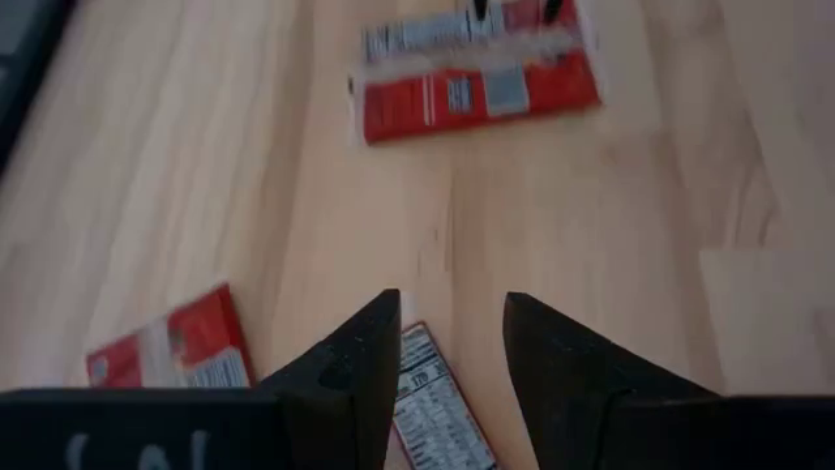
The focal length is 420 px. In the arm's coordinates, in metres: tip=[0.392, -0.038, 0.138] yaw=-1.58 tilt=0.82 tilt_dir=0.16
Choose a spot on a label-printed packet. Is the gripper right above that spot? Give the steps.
Label-printed packet: at (431, 405)
Where the gripper would land: (485, 383)
Offset right in the image: about -0.029 m
Offset up in the image: about -0.010 m
Image right, in the arm's axes = (cos(yaw), sin(yaw)) = (cos(-1.58), sin(-1.58)) = (-0.009, -1.000)
Image up, in the arm's axes = (-sin(yaw), cos(yaw)) = (1.000, -0.009)
Move = offset right * image right + offset up * image up = -0.029 * (-0.009, -1.000) + (-0.010) * (1.000, -0.009) = (-0.010, 0.029) m
Target = tip + move = (0.392, -0.038) + (-0.010, 0.029) = (0.382, -0.009) m
Distance to move = sqrt((-0.010)^2 + 0.029^2) = 0.031 m
Lined up (within 0.02 m)? 0.031 >= 0.02, so no
